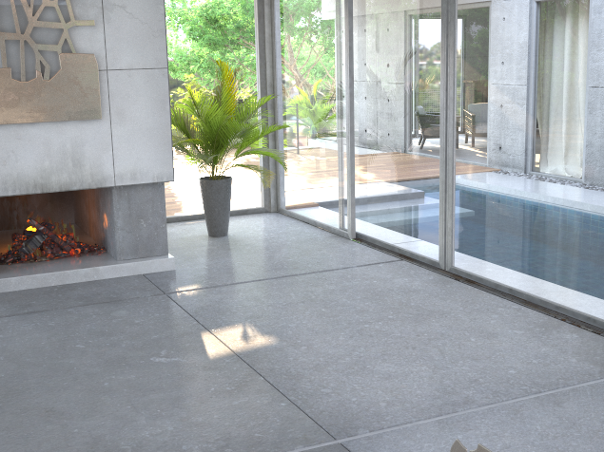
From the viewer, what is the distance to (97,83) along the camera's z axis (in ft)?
21.9

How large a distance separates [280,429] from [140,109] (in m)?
3.62

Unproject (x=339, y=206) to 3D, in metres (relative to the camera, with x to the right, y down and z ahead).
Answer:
(0.37, -0.19, 8.44)

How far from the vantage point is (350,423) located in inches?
163

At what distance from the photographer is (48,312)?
20.0ft

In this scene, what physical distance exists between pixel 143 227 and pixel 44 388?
2.70 meters

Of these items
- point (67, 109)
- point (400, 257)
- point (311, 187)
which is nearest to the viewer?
point (67, 109)

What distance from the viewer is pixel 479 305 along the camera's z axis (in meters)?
6.03

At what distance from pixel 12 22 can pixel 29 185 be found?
1255 mm

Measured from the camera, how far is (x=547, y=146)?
5.75 meters

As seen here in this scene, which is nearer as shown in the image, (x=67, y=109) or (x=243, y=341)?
(x=243, y=341)

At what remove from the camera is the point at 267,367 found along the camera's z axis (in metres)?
4.92

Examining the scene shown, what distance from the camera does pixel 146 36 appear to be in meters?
6.81

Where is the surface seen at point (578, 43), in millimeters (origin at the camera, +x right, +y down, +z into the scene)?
(1749, -1158, 5387)

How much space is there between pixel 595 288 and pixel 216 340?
8.09ft

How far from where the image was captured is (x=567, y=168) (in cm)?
560

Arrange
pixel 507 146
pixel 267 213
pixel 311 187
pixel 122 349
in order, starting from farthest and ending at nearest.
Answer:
pixel 267 213
pixel 311 187
pixel 507 146
pixel 122 349

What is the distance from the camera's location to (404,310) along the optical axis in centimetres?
594

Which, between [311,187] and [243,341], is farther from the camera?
[311,187]

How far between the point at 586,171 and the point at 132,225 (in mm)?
3703

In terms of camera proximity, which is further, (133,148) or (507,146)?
(133,148)

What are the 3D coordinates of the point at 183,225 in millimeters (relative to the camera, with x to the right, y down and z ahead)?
(-1300, -5, 9189)

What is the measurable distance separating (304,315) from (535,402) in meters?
1.95
